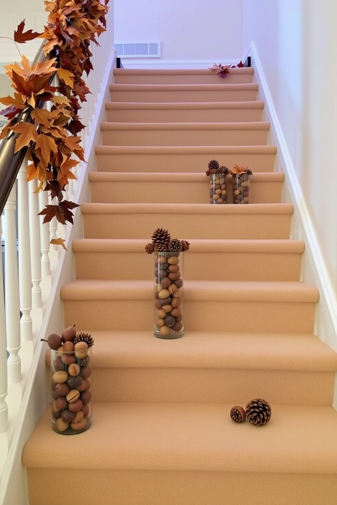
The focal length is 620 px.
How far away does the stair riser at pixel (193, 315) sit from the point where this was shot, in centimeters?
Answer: 234.6 cm
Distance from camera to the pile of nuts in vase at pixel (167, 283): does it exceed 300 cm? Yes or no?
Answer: no
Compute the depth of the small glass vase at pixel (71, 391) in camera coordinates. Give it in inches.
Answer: 75.4 in
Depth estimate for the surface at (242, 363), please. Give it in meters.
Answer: 2.110 m
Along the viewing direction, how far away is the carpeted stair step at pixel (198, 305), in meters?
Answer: 2.340 m
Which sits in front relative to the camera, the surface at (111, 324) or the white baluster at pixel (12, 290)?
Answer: the white baluster at pixel (12, 290)
